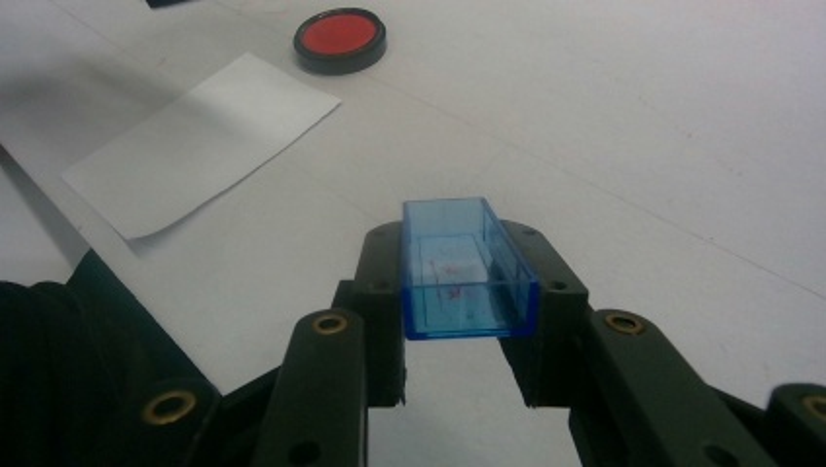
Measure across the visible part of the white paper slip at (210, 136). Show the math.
Real size ≈ 14.9 cm
Opposite edges: (98, 210), (297, 81)
Size in the image = √((297 - 98)² + (210 - 81)²) = 237 px
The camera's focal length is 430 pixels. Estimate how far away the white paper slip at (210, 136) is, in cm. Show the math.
Distance = focal length · real size / size in the image = 430 · 14.9 / 237 = 27.0 cm
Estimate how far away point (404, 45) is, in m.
0.320
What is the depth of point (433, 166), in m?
0.247
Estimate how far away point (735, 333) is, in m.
0.182
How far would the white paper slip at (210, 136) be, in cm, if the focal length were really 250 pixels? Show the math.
Distance = focal length · real size / size in the image = 250 · 14.9 / 237 = 15.7 cm
